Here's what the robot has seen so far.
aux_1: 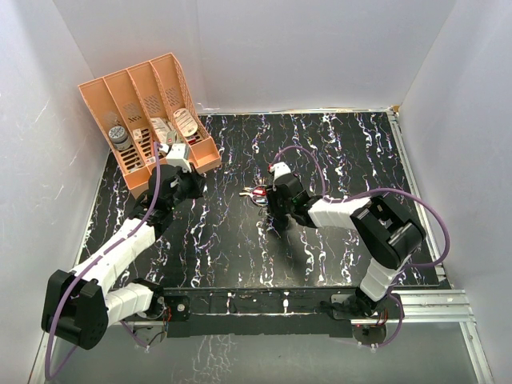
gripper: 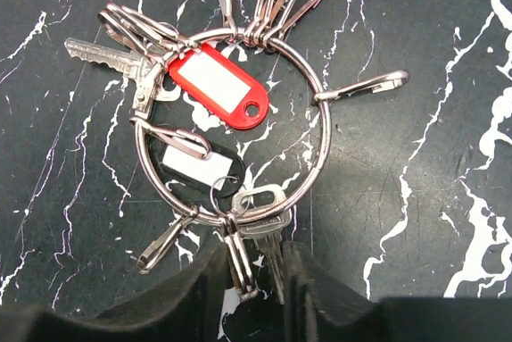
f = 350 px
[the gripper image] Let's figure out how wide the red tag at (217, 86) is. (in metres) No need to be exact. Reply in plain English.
0.02 m, roughly.
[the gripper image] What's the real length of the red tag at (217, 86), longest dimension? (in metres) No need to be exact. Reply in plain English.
I make the red tag at (217, 86) about 0.04 m.
